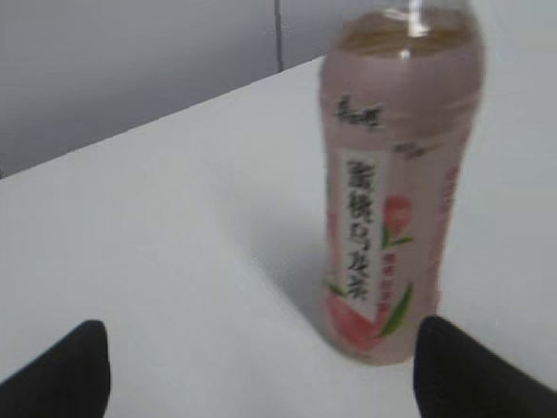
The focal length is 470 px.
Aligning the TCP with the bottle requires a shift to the right.
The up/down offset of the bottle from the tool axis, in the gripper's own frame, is 19 millimeters up.
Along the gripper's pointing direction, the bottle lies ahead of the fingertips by 57 millimeters.
